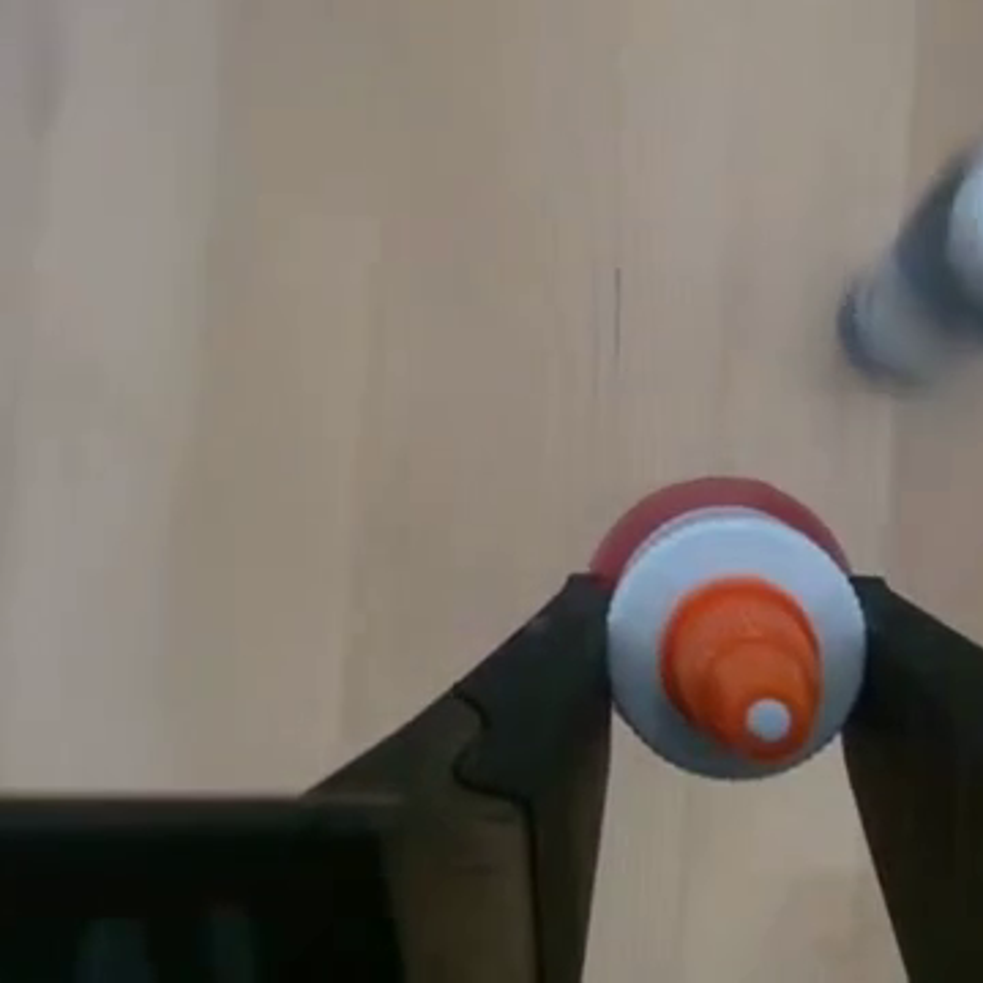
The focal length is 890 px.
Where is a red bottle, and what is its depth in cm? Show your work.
Pixel: (733, 637)
Opposite edges: (611, 646), (859, 608)
Apparent size = sqrt((859 - 611)^2 + (646 - 608)^2) = 251 px
Real size: about 2.5 cm
Depth = focal length * real size / apparent size = 890 * 2.5 / 251 = 8.9 cm
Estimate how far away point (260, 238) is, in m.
0.239
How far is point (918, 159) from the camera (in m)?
0.231
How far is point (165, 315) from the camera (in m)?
0.239
